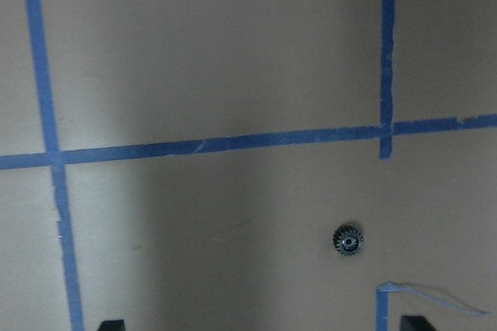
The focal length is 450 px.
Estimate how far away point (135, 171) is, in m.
0.330
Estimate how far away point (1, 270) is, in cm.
33.8
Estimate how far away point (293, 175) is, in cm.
33.8
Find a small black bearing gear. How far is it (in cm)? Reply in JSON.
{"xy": [348, 237], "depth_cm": 34.5}
